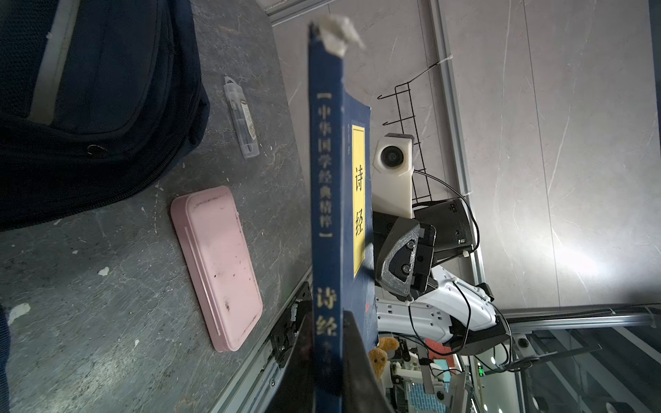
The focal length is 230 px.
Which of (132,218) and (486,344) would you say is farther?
(486,344)

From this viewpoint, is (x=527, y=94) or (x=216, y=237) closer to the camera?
(x=216, y=237)

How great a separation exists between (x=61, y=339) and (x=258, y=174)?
1.144 feet

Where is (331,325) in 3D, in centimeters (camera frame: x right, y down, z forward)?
(0.0, 3.1, 5.9)

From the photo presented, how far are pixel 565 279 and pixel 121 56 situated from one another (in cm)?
106.5

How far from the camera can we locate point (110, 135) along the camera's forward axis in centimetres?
17.7

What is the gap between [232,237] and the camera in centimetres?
33.2

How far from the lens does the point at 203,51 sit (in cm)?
38.9

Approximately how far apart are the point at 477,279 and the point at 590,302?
312mm

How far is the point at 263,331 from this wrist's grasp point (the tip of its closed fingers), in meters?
0.375

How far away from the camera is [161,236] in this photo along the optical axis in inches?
10.32

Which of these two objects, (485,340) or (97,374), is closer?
(97,374)

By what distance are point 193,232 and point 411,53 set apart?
28.64 inches

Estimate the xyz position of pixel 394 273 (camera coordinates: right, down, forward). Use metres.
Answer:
(0.053, 0.058, 0.188)

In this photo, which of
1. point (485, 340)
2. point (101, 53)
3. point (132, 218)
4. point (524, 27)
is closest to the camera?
point (101, 53)

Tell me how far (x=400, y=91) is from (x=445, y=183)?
295 mm

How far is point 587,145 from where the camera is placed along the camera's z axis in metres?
0.627

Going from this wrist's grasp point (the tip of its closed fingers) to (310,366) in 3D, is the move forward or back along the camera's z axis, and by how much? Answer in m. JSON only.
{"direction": "back", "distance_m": 0.032}

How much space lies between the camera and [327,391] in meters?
0.063

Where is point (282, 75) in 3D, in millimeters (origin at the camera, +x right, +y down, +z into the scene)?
(-152, -370, 751)

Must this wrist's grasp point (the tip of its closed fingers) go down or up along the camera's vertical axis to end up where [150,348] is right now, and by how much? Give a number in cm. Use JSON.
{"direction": "down", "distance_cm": 9.1}

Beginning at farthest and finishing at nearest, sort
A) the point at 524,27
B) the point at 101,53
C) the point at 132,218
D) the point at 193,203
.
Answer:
the point at 524,27 → the point at 193,203 → the point at 132,218 → the point at 101,53

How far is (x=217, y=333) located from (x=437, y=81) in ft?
2.520

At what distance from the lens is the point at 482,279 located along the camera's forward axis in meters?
0.724

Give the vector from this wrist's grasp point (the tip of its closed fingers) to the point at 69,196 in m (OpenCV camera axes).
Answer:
(-0.185, -0.051, 0.070)

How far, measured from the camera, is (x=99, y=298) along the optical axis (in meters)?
0.200

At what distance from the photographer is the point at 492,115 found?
26.02 inches
